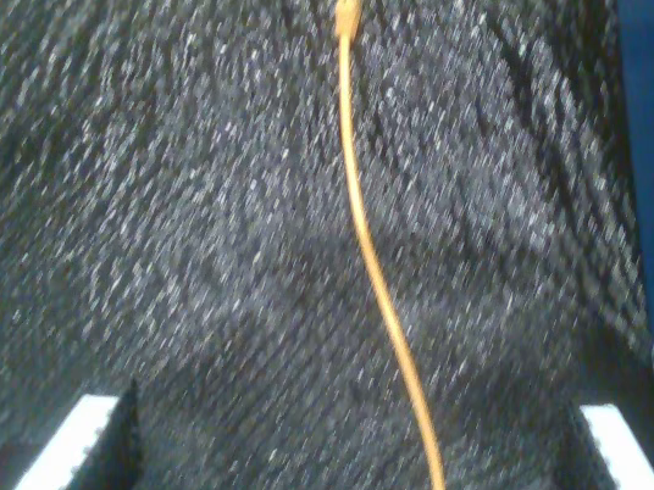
Checking: how far is the plug located at (348, 12) from my camera right now? Use centimetres. Digits only.

46

Depth estimate for the surface at (525, 201), please. Use centimetres. Digits only.

44

How far is the surface at (261, 456) from me, looking through this camera? Use centimetres. Digits only.

43

Could you tell me how far apart the plug located at (348, 12) and the surface at (42, 220) really are? Use centimetres. Digits only.

22

